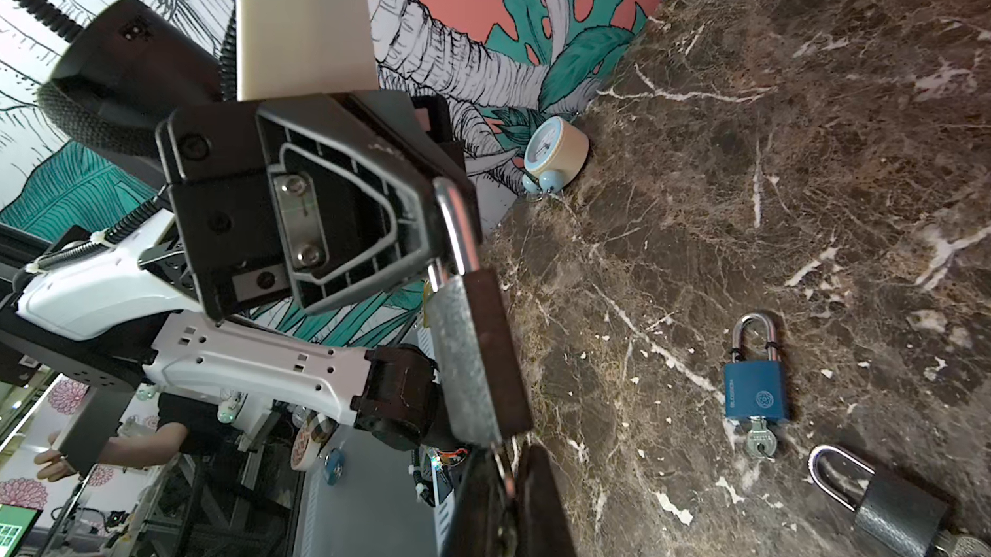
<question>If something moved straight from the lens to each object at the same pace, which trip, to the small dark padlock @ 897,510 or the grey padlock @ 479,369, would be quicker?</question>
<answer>the grey padlock</answer>
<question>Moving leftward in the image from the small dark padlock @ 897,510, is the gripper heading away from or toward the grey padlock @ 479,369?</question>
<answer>toward</answer>
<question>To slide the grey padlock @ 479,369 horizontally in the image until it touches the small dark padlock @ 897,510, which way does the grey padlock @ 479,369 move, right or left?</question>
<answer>right</answer>
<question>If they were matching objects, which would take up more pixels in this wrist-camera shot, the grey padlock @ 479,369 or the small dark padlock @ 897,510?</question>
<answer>the grey padlock</answer>
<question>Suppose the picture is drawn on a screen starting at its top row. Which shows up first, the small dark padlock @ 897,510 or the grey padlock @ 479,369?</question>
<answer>the grey padlock</answer>
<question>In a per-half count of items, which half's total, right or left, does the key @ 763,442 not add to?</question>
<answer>left</answer>
